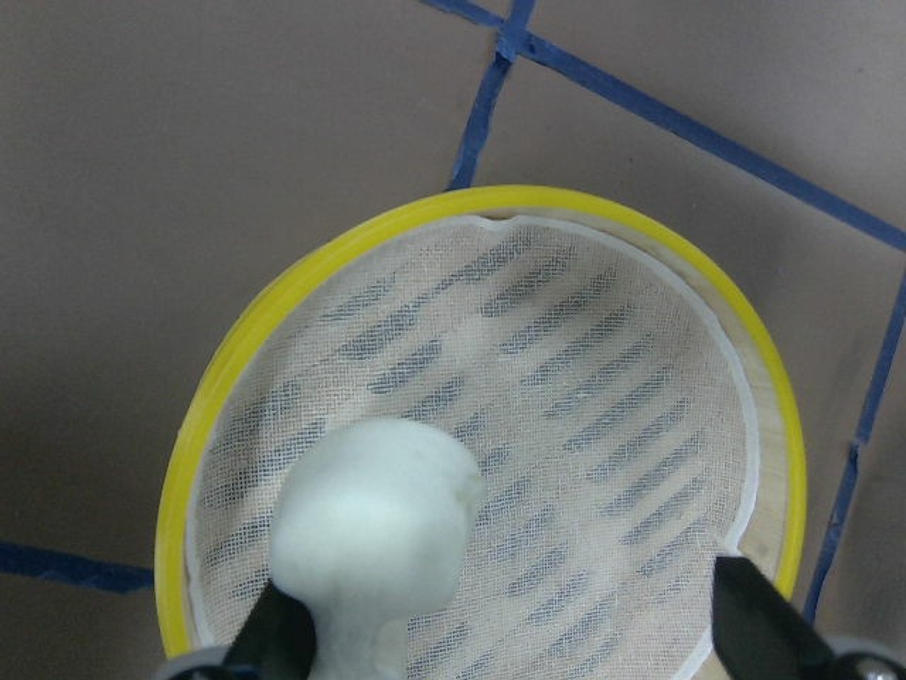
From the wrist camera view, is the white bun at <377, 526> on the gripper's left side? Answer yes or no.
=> yes
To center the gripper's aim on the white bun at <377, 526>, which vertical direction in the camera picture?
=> Direction: up.
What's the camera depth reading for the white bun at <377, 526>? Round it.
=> Roughly 15 cm from the viewpoint.
